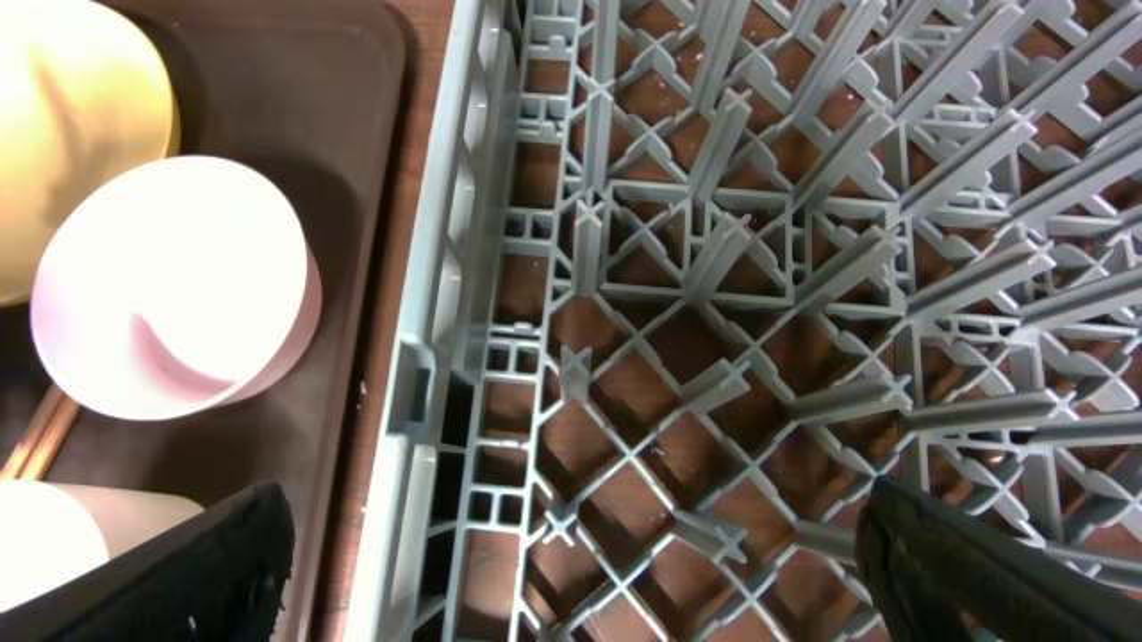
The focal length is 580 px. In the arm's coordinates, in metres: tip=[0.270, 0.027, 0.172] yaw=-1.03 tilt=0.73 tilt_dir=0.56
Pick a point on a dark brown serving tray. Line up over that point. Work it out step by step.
Dark brown serving tray: at (282, 65)
Where the gripper would land: (574, 508)
Gap right in the picture ≈ -0.168 m
Gap up in the picture ≈ 0.240 m
Picture right, in the arm's axes = (cos(yaw), sin(yaw)) = (cos(-1.03), sin(-1.03)) = (0.515, -0.857)
Picture up, in the arm's axes = (-sin(yaw), cos(yaw)) = (0.857, 0.515)
Move = gap right · picture right + gap up · picture up = -0.168 · (0.515, -0.857) + 0.240 · (0.857, 0.515) = (0.119, 0.268) m
New position = tip + move = (0.270, 0.027) + (0.119, 0.268) = (0.389, 0.295) m
Length of the move = √(0.119² + 0.268²) = 0.293 m
Lined up to begin with (within 0.02 m)? 0.293 ≥ 0.02, so no
